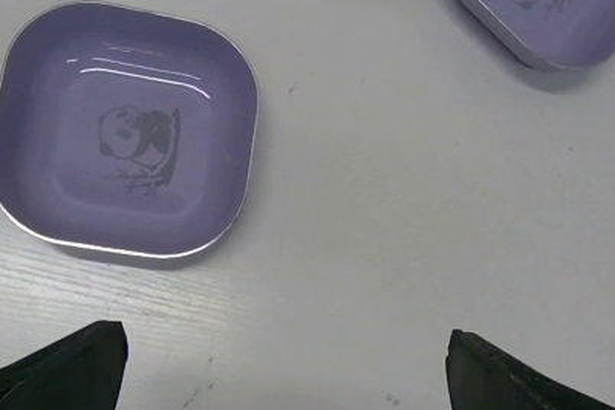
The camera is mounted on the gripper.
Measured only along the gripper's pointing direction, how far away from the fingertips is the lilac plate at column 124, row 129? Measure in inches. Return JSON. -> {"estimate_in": 8.6}
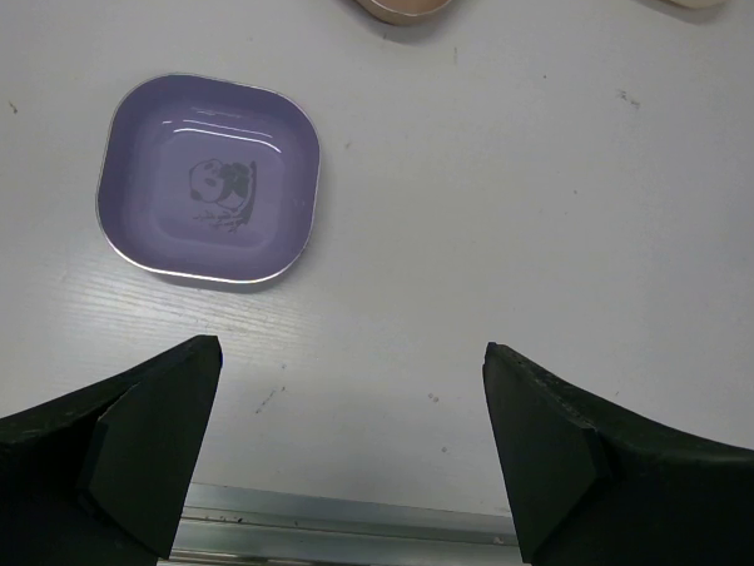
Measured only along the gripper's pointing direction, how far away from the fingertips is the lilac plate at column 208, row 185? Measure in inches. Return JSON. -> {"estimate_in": 8.3}
